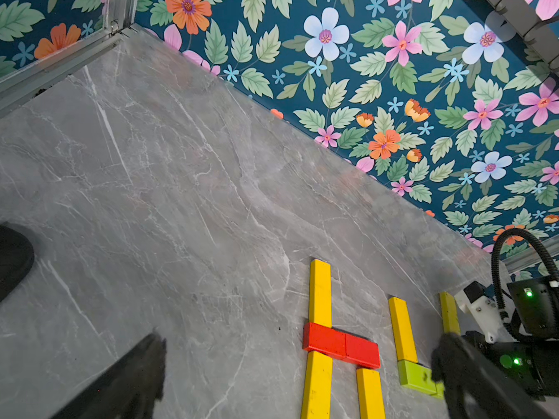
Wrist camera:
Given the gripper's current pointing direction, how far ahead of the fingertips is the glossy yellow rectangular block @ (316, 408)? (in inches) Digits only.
4.5
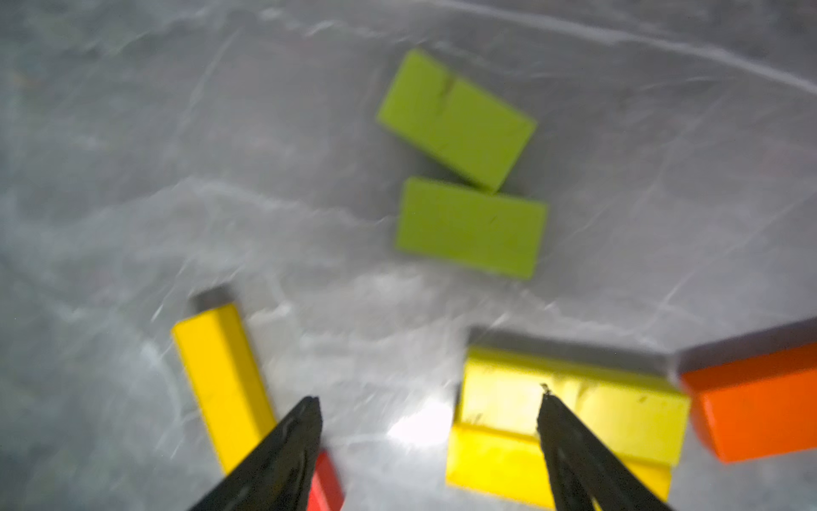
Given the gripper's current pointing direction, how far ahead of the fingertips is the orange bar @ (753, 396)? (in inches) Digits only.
0.5
